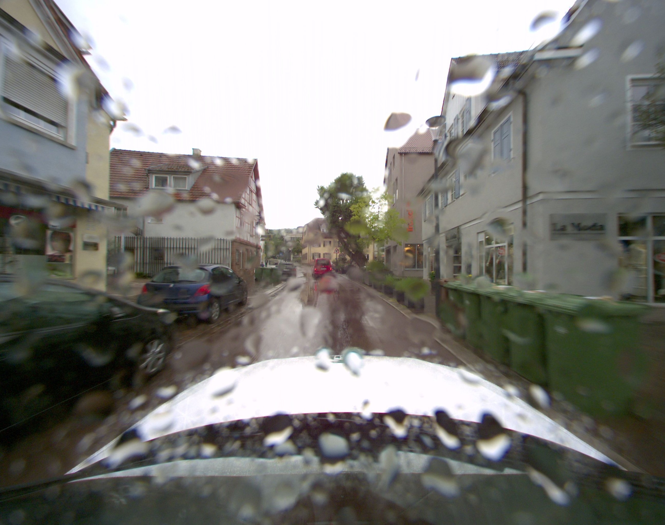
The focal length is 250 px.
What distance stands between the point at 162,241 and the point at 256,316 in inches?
598

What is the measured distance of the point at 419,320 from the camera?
19.8 ft

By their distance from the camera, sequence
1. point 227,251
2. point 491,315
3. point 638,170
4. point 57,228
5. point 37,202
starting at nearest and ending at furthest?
point 491,315 → point 638,170 → point 37,202 → point 57,228 → point 227,251

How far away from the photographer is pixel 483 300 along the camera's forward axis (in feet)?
12.7

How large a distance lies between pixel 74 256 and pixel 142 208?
1249 centimetres

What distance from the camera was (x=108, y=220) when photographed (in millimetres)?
8357

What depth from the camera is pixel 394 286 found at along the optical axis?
958 cm

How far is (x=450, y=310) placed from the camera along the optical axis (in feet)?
16.4

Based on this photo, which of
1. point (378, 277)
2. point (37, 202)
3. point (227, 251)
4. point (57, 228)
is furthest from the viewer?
point (227, 251)

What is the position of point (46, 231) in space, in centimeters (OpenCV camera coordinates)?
(-930, -93, 797)

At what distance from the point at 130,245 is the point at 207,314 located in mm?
16262

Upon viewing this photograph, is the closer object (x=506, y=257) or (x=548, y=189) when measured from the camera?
(x=548, y=189)

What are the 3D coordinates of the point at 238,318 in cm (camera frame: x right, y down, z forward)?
(-267, 155, 677)

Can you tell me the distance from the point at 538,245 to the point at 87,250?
42.0 feet

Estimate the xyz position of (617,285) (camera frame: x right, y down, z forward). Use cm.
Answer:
(727, 63, 644)

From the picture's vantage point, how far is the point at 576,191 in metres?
6.04

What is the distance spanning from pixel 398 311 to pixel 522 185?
4.66 m

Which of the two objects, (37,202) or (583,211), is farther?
(37,202)

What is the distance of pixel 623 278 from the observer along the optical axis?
656cm

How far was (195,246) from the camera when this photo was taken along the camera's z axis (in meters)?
18.1

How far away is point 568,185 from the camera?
236 inches

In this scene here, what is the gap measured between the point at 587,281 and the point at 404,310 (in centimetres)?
438

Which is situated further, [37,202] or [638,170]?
[37,202]
